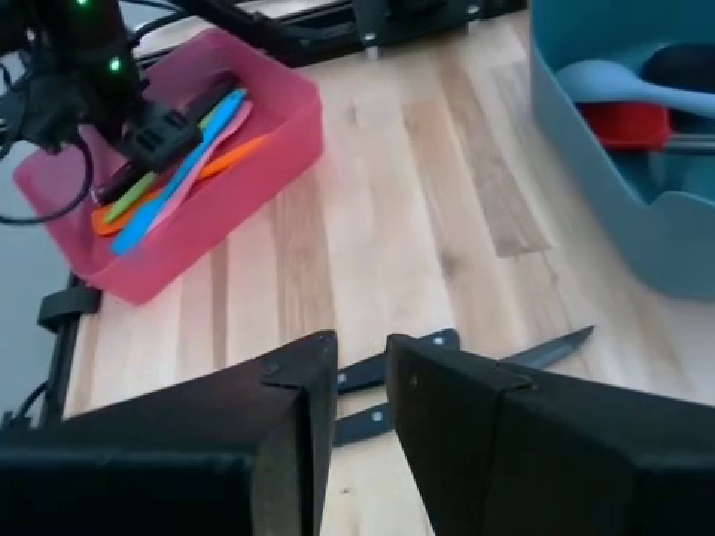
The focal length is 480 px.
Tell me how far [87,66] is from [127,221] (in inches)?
5.88

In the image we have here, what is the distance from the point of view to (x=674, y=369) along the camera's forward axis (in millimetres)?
322

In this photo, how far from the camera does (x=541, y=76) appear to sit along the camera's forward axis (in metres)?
0.391

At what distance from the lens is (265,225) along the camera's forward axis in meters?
0.436

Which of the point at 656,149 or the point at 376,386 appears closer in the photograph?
the point at 376,386

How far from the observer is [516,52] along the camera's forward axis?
1.628 ft

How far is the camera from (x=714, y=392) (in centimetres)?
31.2

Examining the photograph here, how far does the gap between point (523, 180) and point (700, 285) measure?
15.1cm

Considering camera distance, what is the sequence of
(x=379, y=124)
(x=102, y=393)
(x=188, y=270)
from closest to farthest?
1. (x=102, y=393)
2. (x=188, y=270)
3. (x=379, y=124)

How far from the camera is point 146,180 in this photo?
0.474 metres

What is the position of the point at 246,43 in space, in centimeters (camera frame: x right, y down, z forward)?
(-12.1, -24.3, 51.3)

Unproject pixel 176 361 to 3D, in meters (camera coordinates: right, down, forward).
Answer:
(-0.147, 0.075, 0.380)

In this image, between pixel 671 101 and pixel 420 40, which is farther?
pixel 420 40

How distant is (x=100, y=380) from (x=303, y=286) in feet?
0.606

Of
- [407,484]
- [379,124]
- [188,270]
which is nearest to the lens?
[407,484]

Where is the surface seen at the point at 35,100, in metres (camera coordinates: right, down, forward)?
(-0.244, -0.127, 0.345)

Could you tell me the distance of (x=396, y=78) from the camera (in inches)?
19.99

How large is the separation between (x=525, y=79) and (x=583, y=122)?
156 mm

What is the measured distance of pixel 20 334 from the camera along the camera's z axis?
1.458 meters

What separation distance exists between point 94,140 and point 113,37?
159mm

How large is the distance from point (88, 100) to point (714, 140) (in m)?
0.454

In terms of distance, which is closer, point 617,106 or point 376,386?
point 376,386

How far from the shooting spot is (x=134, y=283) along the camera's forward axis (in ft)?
1.269
